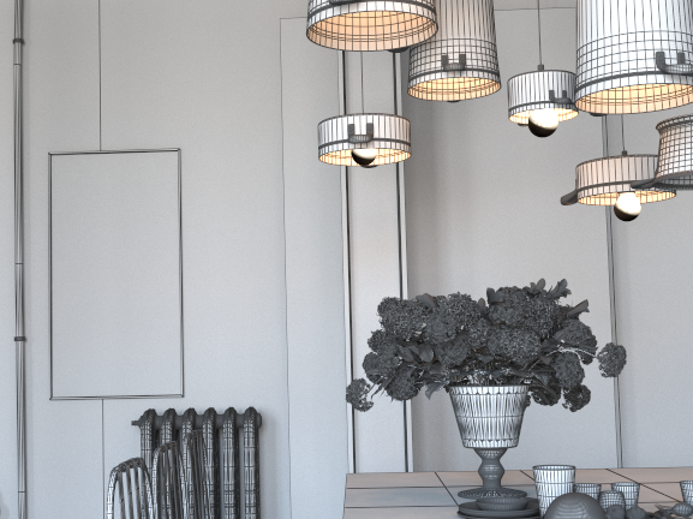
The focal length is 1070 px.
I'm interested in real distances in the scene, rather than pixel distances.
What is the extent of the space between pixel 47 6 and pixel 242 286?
189cm

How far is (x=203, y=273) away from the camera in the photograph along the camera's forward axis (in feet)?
18.6

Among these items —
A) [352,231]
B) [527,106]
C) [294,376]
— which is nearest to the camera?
[527,106]

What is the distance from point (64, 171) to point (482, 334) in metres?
3.41

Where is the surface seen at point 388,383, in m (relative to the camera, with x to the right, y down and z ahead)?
(0.12, 0.36, 3.11)

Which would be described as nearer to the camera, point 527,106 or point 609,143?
point 527,106

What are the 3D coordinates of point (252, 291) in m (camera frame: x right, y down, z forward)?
(-0.50, 0.17, 5.66)

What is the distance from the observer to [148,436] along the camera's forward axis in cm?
526

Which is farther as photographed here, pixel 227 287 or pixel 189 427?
pixel 227 287

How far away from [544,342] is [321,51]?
9.60 feet

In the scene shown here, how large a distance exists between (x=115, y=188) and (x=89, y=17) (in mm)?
960

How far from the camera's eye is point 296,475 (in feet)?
17.7

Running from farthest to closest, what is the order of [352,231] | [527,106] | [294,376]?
[294,376]
[352,231]
[527,106]

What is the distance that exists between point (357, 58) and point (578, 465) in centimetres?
231

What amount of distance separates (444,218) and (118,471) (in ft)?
11.2

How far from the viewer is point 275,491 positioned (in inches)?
219

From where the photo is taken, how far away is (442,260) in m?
5.50

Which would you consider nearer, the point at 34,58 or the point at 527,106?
the point at 527,106

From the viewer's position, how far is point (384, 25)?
140 inches

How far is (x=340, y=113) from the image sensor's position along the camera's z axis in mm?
5047

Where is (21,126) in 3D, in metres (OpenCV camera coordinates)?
(-1.76, -0.72, 5.70)

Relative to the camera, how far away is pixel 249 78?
577 cm

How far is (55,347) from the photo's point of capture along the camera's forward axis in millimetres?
5633
